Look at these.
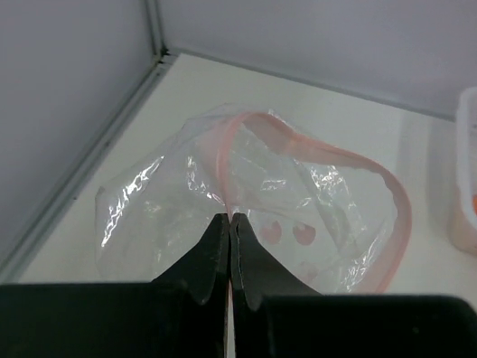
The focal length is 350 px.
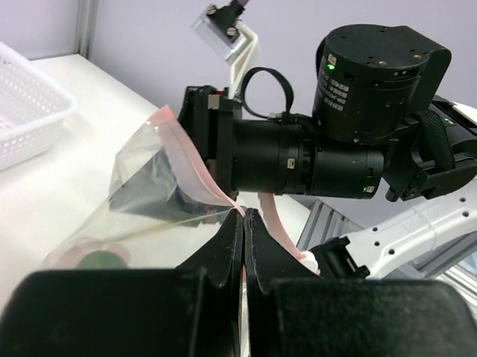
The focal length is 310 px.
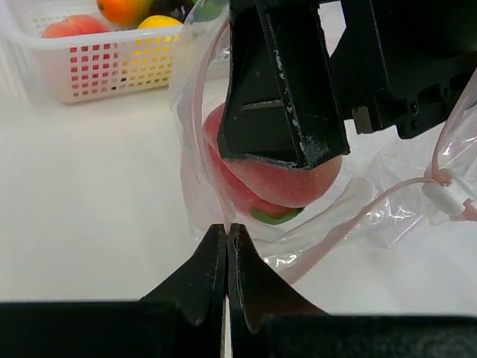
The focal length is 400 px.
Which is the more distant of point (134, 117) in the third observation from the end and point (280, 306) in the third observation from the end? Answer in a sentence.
Point (134, 117) in the third observation from the end sits farther back.

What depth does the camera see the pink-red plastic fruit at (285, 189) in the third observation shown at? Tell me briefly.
0.198 m.

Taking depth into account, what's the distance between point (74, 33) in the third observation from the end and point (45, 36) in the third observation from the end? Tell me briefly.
Just about 0.058 m.

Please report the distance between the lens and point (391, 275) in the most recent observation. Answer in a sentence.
It's 0.380 m away.

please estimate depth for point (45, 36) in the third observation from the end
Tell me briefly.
0.474 m from the camera.

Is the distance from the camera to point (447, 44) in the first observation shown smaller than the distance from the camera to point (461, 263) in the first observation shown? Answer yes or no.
no

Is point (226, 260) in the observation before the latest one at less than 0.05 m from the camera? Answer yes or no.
no

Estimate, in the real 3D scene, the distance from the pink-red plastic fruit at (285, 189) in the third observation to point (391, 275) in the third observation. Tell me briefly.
Best guess: 0.237 m.

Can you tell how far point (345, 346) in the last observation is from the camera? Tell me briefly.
Somewhere near 0.032 m.

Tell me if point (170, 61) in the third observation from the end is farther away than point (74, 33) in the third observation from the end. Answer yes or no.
yes

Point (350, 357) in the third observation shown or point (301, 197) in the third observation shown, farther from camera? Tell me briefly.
Farther: point (301, 197) in the third observation shown

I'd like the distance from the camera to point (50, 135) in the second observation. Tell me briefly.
0.480 m or so.

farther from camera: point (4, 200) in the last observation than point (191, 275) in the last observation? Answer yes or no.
yes

